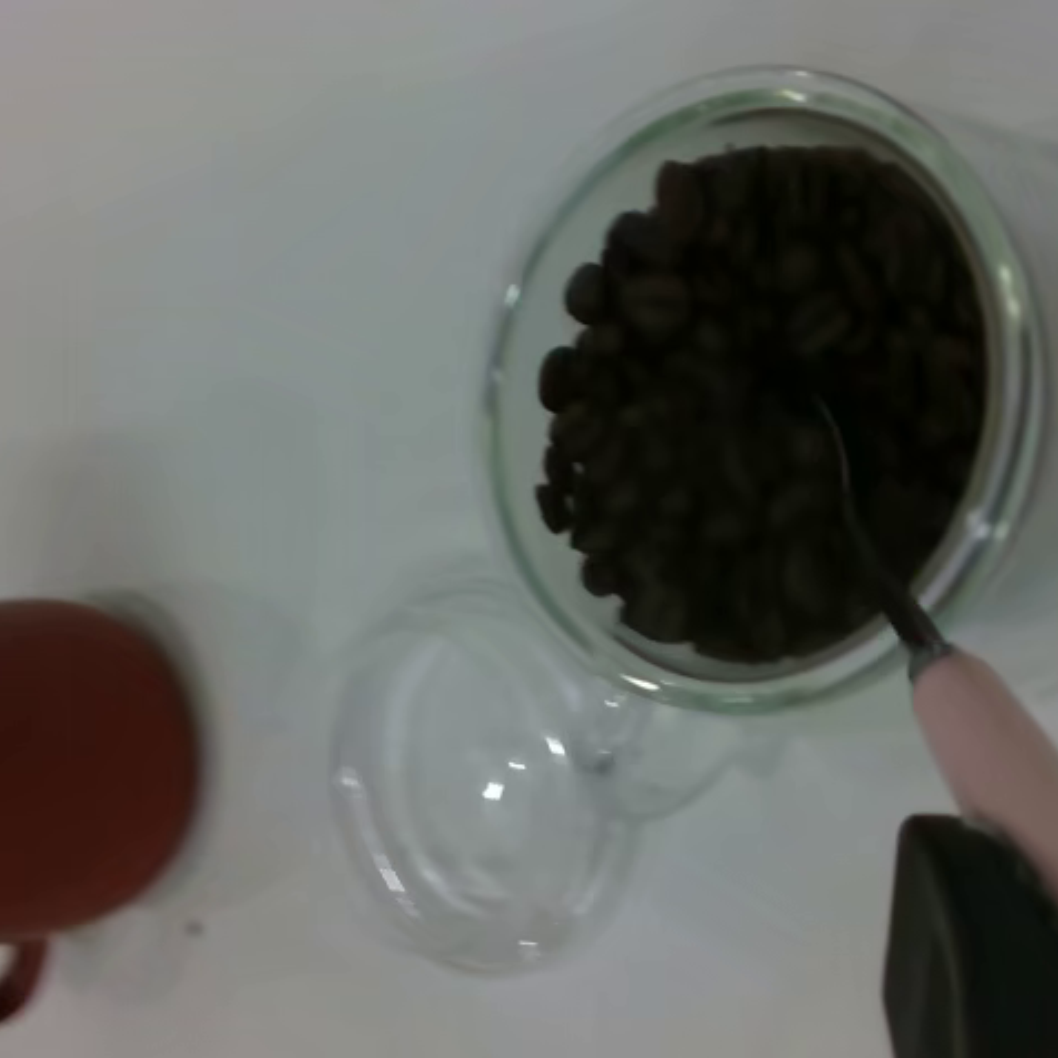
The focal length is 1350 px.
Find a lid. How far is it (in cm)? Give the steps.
Pixel: (485, 850)
Endpoints: (419, 599), (526, 963)
Apparent size = √((526 - 419)² + (963 - 599)²) = 379 px
Actual size ≈ 9.0 cm
Depth = focal length · actual size / apparent size = 1350 · 9.0 / 379 = 32.1 cm
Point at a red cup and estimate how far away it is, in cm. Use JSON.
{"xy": [5, 745], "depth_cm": 33.8}
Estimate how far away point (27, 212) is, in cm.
44.2
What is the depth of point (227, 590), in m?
0.380
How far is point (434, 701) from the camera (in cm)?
33.0
